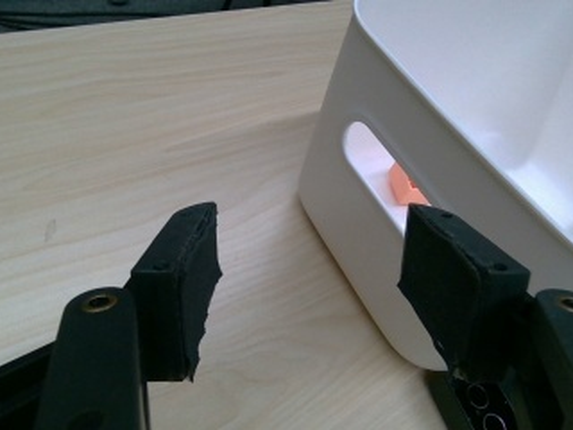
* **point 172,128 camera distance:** 314 mm.
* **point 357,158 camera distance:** 317 mm.
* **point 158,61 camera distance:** 356 mm.
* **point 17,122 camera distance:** 285 mm.
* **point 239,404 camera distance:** 211 mm.
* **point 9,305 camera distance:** 214 mm.
